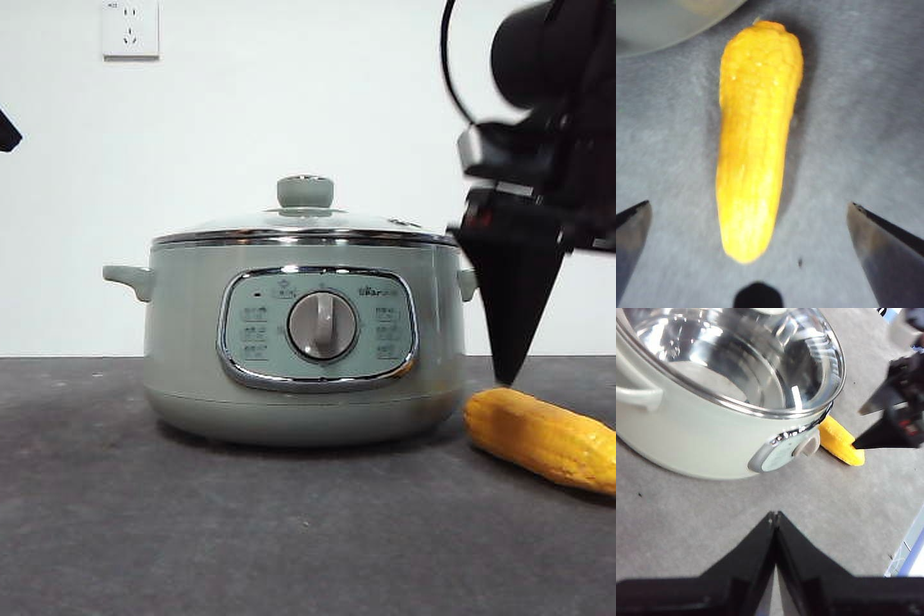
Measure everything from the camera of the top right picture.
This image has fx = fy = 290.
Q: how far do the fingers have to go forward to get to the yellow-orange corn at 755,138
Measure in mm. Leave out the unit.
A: 24
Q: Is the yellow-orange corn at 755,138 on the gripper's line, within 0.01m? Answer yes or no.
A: No
